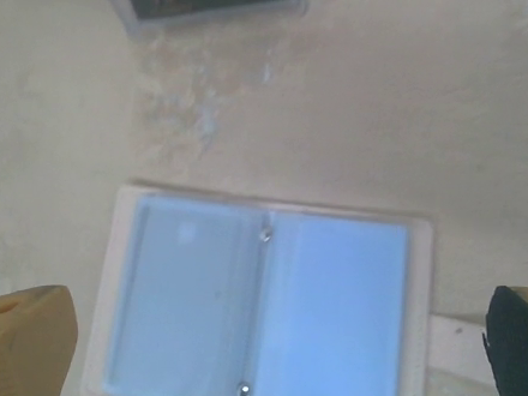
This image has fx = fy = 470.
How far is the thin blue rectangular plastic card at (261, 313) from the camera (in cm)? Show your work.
Physical size ≈ 16.0 cm
Edge pixels: (99, 295), (423, 332)
Apparent size = √((423 − 99)² + (332 − 295)²) = 326 px
Depth = focal length × physical size ÷ apparent size = 470 × 16.0 ÷ 326 = 23.1 cm
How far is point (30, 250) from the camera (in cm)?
26.0
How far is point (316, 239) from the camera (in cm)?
22.7
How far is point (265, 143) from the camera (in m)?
0.249
